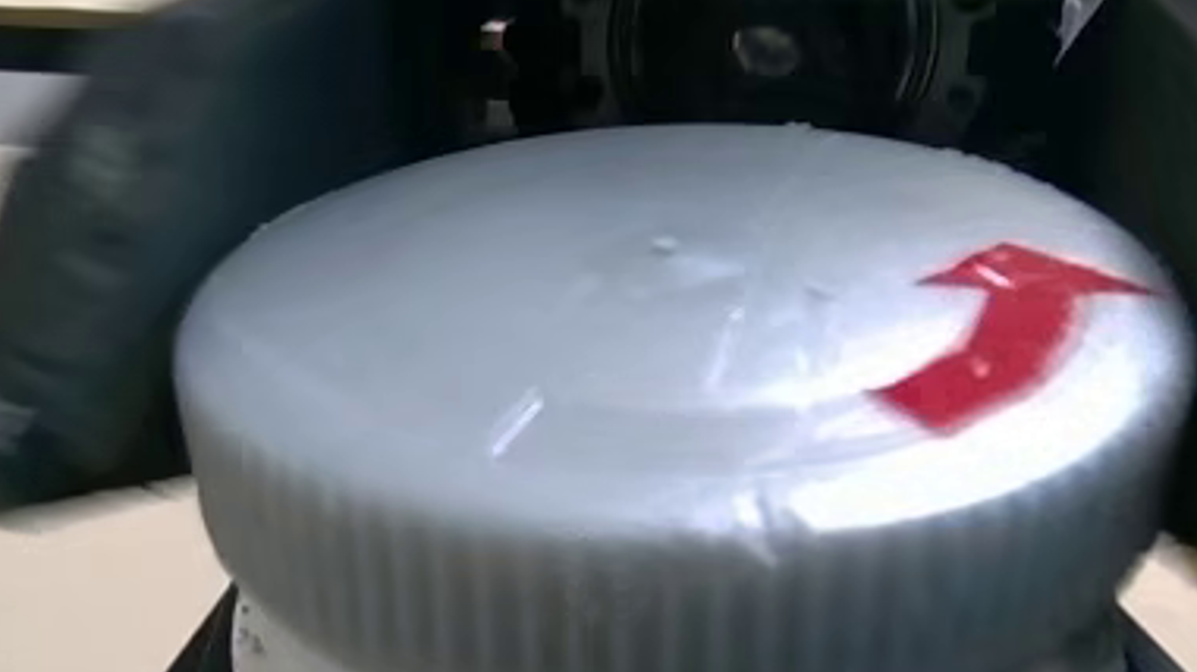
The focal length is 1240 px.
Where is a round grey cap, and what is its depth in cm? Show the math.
Location: (639, 428)
Opposite edges: (186, 430), (1176, 430)
Span in pixels = 1176 - 186 = 990 px
True span ≈ 5.4 cm
Distance from the camera = focal length × true span / span in pixels = 1240 × 5.4 / 990 = 6.8 cm
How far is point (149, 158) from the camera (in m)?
0.08
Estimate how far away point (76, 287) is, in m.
0.08
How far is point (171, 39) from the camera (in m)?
0.09
